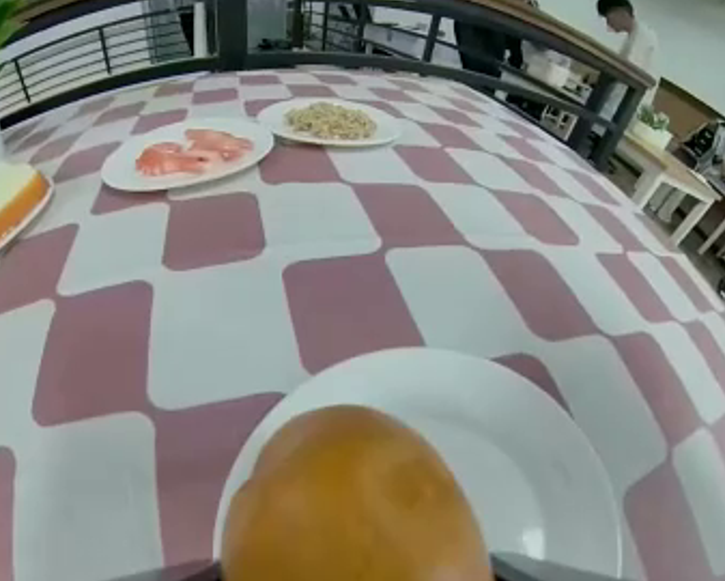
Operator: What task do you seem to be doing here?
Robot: I seem to be moving a rounded, orange-brown item onto or off a white plate.
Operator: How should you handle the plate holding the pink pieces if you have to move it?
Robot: Keep it level and move it slowly so the pieces don't slide off.
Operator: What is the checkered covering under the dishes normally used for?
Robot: Covering and protecting a table
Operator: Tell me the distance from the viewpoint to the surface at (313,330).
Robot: 6 inches
